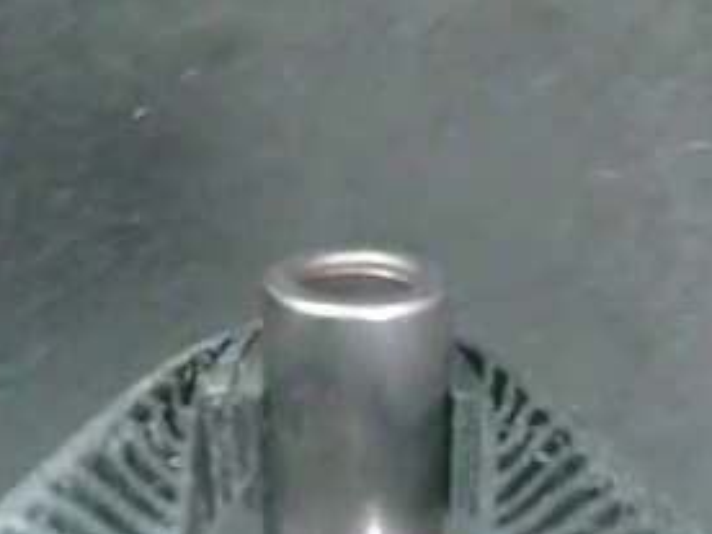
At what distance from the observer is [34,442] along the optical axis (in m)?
0.205

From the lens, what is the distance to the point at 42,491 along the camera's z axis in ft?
0.342

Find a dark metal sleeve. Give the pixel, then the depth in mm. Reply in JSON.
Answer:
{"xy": [354, 470], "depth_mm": 119}

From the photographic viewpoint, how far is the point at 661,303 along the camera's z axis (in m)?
0.189

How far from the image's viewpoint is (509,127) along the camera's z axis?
192 millimetres

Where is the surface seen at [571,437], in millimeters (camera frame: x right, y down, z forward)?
(21, 16, 112)

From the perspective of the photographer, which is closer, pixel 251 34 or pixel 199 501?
pixel 199 501

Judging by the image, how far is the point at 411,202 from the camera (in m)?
0.194

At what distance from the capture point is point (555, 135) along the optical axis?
191mm

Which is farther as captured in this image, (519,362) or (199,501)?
(519,362)

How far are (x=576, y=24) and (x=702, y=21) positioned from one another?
2.1cm

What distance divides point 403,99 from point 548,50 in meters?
0.025

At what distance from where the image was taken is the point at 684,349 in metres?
0.189

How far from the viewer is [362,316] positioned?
115mm

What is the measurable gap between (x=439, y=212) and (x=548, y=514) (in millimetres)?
97

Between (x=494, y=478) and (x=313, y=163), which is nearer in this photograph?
(x=494, y=478)

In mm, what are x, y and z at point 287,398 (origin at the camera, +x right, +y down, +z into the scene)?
(-7, 13, 120)

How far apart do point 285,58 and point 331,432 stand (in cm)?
9.4
